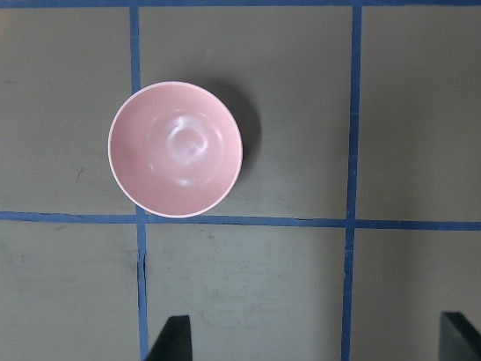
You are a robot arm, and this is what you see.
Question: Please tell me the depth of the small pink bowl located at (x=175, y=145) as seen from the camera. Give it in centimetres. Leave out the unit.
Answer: 44.9

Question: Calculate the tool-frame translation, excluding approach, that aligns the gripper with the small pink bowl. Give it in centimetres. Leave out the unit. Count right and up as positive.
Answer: -13.0, 5.9

